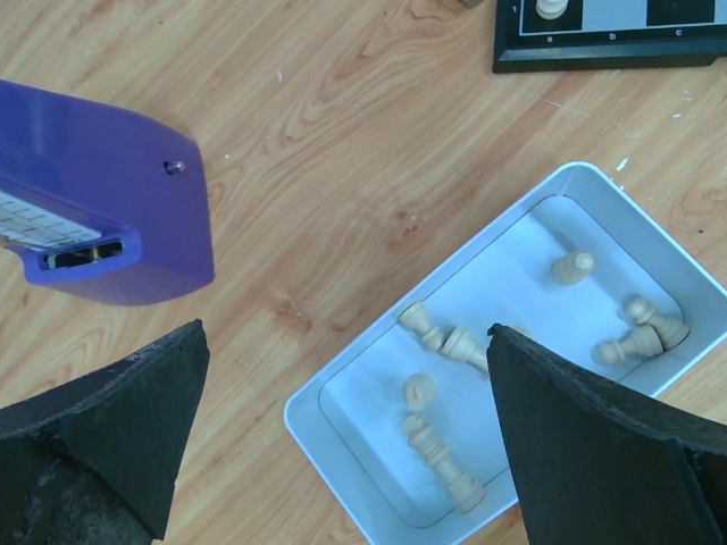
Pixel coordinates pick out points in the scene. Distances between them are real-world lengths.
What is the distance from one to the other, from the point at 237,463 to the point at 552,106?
0.286 m

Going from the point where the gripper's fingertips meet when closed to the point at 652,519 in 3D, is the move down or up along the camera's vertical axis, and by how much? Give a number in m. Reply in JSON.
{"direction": "down", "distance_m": 0.016}

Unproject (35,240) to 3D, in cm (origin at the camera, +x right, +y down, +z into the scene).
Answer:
(-17.1, -1.7, 25.0)

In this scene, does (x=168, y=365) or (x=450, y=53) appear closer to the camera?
(x=168, y=365)

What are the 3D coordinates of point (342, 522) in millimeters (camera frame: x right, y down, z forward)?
(-12, 146, 283)

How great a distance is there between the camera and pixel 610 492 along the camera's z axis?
0.265ft

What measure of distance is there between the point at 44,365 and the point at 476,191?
1.050 ft

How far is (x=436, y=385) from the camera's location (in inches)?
10.99

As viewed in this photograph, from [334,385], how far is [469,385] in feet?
0.258

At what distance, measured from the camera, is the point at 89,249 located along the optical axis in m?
0.273

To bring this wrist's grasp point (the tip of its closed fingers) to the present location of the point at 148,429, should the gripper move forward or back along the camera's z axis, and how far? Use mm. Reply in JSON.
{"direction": "back", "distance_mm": 45}

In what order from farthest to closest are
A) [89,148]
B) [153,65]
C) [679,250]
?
[153,65]
[89,148]
[679,250]

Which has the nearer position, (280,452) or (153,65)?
(280,452)

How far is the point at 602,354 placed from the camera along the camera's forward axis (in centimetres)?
25.4

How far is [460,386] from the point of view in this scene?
27.6 centimetres

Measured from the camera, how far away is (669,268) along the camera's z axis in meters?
0.228

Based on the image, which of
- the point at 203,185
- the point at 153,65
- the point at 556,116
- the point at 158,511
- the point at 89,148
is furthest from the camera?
the point at 153,65

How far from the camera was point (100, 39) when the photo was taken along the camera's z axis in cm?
36.8

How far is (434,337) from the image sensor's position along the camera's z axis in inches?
10.66

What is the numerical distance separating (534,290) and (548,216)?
0.136 feet

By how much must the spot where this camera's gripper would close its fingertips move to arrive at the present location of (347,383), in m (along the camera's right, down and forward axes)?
(-0.005, 0.047, 0.142)

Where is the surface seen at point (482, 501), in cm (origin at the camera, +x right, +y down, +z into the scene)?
(6.0, 11.6, 24.9)

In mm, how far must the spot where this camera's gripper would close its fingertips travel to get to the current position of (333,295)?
153

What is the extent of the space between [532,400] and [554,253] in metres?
0.176

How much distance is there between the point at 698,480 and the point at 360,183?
0.861ft

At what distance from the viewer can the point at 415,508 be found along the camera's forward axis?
0.899 feet

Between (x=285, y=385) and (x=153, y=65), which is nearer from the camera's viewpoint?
(x=285, y=385)
